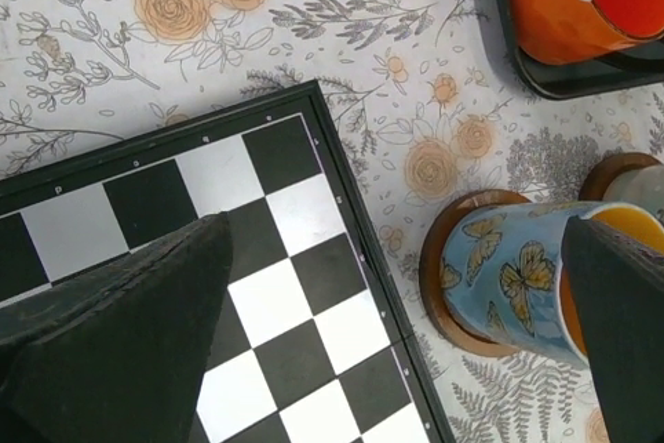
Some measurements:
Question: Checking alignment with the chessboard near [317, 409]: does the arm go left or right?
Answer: left

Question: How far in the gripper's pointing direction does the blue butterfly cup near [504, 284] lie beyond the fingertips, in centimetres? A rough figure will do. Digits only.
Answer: 7

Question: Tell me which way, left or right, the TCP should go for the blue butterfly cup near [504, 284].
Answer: right

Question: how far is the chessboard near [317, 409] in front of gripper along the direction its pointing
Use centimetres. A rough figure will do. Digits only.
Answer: 2

